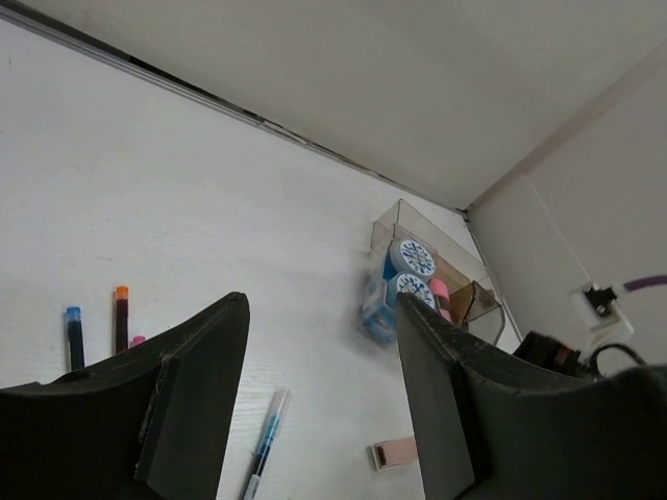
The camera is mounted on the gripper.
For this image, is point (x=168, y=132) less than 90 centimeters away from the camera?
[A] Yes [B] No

[A] Yes

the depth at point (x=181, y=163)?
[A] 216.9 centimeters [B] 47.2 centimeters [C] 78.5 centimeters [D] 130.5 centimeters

[B] 47.2 centimeters

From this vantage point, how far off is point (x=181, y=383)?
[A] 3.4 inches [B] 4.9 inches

[A] 3.4 inches

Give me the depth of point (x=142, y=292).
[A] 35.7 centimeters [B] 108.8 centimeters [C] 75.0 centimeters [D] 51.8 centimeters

[A] 35.7 centimeters

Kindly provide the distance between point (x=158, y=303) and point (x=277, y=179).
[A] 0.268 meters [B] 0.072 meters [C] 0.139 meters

[A] 0.268 meters

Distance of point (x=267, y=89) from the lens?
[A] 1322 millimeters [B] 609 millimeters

[B] 609 millimeters

